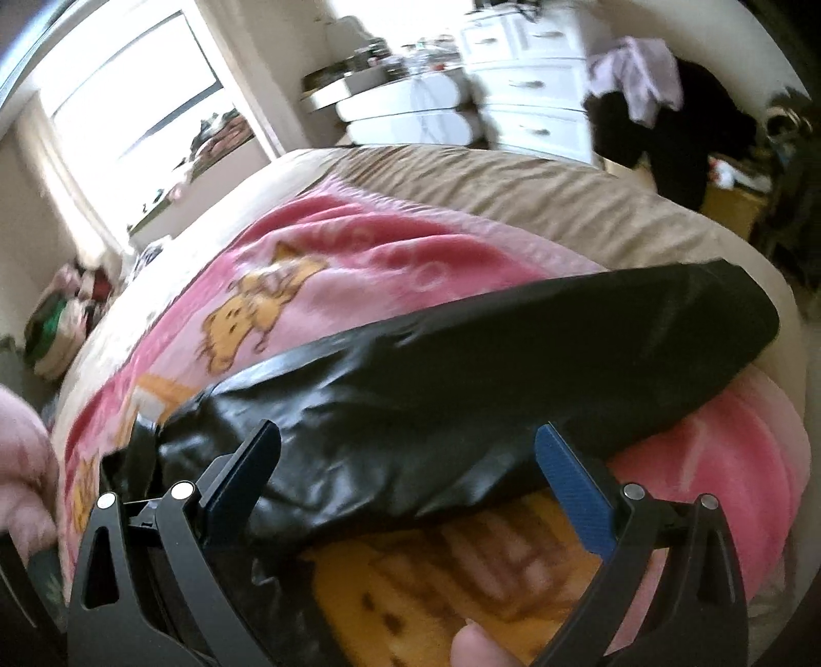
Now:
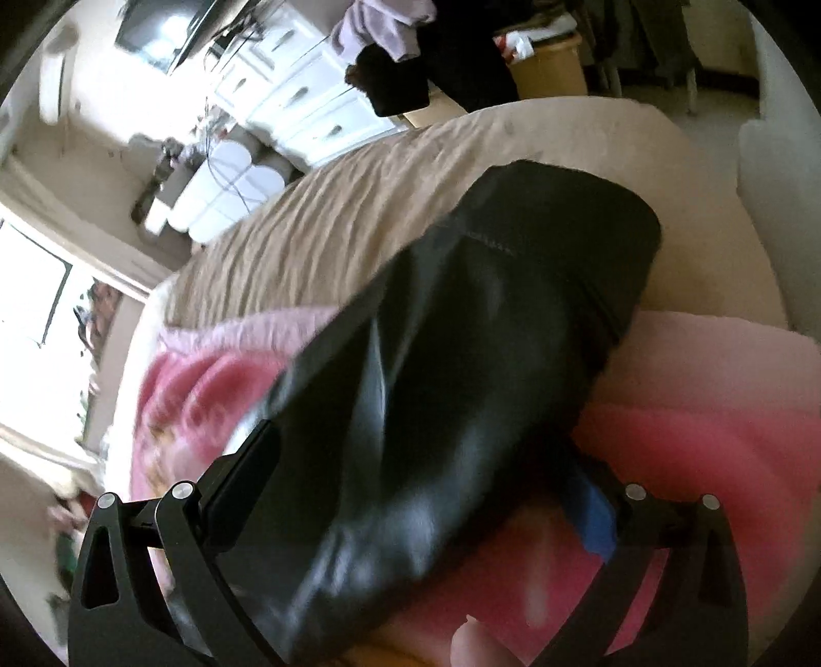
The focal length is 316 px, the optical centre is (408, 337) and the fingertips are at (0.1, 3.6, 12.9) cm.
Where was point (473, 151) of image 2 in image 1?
[699, 240]
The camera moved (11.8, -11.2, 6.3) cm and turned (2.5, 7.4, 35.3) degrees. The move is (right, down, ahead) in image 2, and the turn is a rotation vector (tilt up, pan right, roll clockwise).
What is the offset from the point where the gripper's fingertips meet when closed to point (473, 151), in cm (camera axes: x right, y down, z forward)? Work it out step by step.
Same point in image 1: (699, 240)
Lens distortion: too large to triangulate
Estimated depth ≈ 18.4 cm
Right of the camera ≈ 4.4 cm
Down from the camera ≈ -12.6 cm
From the fingertips = (right, down, depth) - fingertips = (4.4, -12.6, 18.4) - (0.1, 3.6, 12.9) = (4.3, -16.2, 5.5) cm
Would the fingertips close on that exact spot? no
